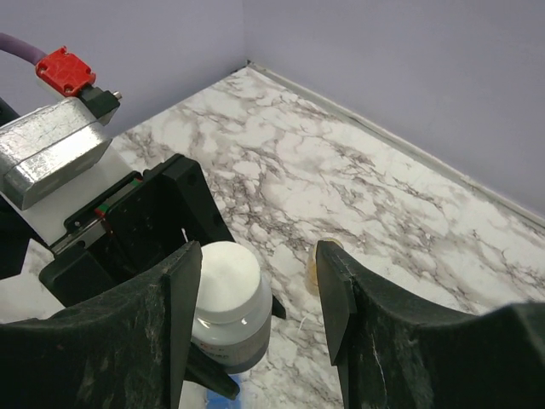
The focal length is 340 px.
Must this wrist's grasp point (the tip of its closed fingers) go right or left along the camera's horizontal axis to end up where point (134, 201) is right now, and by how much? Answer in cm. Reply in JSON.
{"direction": "left", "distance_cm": 7.1}

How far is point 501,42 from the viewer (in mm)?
484

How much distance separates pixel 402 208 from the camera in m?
0.589

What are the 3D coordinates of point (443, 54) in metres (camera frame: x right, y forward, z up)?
(0.281, 0.551, 0.252)

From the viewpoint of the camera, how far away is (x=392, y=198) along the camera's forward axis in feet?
1.980

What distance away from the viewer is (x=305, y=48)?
749 millimetres

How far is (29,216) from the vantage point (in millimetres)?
157

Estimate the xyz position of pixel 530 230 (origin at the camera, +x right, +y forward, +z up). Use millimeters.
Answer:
(437, 566, -42)

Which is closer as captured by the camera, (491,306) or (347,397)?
(347,397)

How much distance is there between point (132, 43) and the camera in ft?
2.140

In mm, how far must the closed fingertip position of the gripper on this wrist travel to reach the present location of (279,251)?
389

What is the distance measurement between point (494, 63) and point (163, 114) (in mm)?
624

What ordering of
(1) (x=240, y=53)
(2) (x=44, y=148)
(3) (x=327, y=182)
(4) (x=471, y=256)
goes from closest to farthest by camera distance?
(2) (x=44, y=148), (4) (x=471, y=256), (3) (x=327, y=182), (1) (x=240, y=53)

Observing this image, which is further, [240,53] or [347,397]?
[240,53]

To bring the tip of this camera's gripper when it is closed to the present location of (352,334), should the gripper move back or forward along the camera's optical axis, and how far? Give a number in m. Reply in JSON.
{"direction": "back", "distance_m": 0.061}

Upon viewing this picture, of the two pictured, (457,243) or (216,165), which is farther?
(216,165)

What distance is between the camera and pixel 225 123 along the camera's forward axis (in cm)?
72.2

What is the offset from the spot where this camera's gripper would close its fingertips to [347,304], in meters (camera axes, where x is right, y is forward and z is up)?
(0.027, -0.057, -0.009)

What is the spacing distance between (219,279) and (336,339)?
7.2 cm

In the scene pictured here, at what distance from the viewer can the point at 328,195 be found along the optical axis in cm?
60.4

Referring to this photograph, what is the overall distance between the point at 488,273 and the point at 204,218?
493 mm

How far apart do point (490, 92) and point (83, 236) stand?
0.609 m

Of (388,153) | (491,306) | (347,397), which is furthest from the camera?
(388,153)

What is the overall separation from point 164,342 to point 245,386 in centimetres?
37.2

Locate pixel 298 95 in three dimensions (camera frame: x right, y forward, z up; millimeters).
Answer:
(58, 796, 264)

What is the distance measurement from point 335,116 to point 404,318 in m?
0.724

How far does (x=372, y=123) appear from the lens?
72.9 cm
